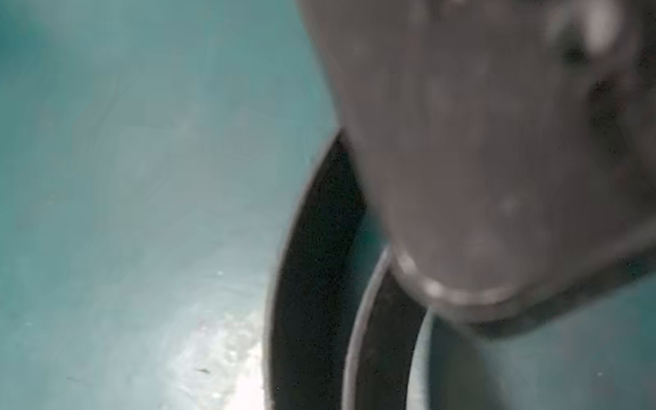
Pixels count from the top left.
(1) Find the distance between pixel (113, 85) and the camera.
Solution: The camera sees pixel (113, 85) at a depth of 21.3 centimetres.
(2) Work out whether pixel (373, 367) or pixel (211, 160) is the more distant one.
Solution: In terms of distance to the camera, between pixel (373, 367) and pixel (211, 160) the larger belongs to pixel (211, 160).
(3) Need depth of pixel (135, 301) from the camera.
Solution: The depth of pixel (135, 301) is 18.8 centimetres.
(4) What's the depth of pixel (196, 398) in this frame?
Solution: Measured from the camera, pixel (196, 398) is 17.1 centimetres away.
